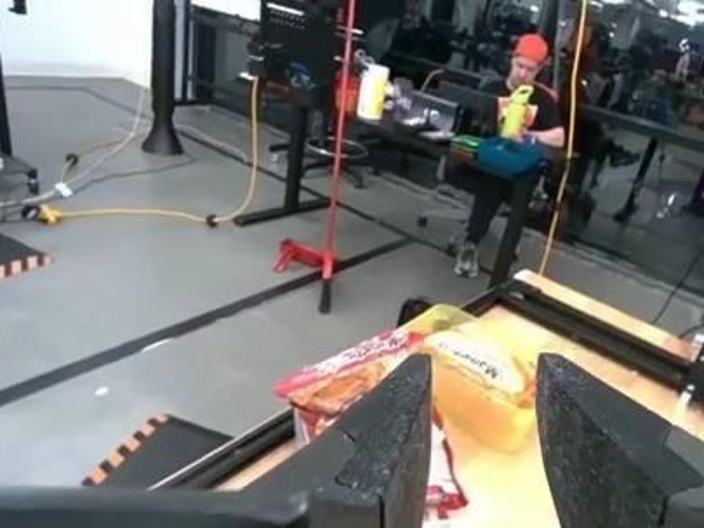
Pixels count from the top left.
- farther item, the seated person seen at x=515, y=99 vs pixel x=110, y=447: the seated person seen at x=515, y=99
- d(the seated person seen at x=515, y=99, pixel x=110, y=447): 2.10 m
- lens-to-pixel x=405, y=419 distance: 0.08 m
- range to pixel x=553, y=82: 3.20 m
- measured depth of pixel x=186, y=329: 2.10 m
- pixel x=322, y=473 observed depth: 0.06 m
